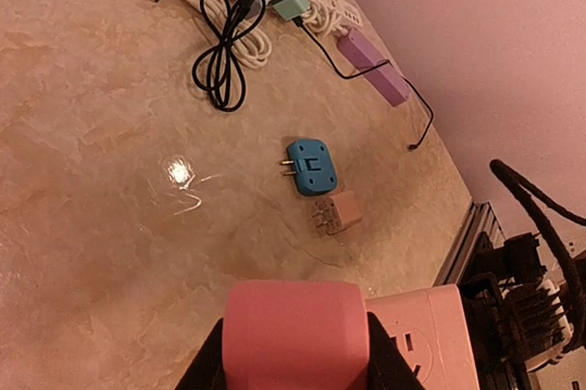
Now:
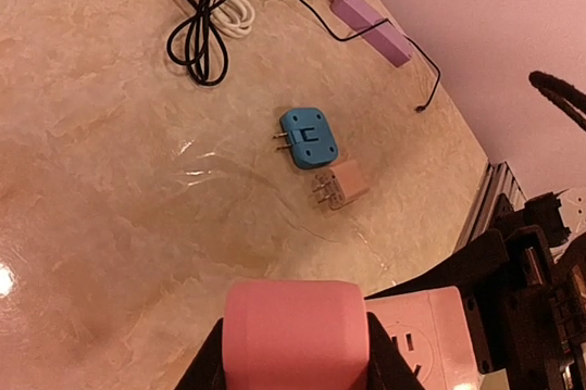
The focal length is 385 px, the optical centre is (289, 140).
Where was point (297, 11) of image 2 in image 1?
[307, 47]
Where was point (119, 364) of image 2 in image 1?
[130, 360]
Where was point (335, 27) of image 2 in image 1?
[340, 65]
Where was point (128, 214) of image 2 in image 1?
[149, 223]
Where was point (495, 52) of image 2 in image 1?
[486, 98]
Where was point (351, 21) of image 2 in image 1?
[355, 60]
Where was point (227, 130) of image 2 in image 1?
[240, 154]
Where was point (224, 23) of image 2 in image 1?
[243, 54]
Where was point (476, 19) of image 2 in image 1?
[471, 65]
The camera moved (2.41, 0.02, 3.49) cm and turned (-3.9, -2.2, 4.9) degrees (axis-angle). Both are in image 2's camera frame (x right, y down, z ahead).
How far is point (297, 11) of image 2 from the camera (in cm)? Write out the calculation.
In image 1: (307, 47)
Lens distortion: small
Corrected for the turn = (307, 47) rotated by (3.9, 2.2, -4.9) degrees = (313, 17)
Disparity in x = 313 − 297 = 16 px
Pixels from centre = 313 − 289 = 24 px
Depth = (focal length × move right − pixels from centre × move ahead) ÷ disparity = (385 × 2.41 − 24 × 3.49) ÷ 16 = (927.85 − 83.76) ÷ 16 = 844.09 ÷ 16 = 52.8 cm
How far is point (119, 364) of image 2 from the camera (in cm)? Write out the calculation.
In image 1: (130, 360)
Lens distortion: too large to triangulate
Estimated depth ≈ 22.1 cm
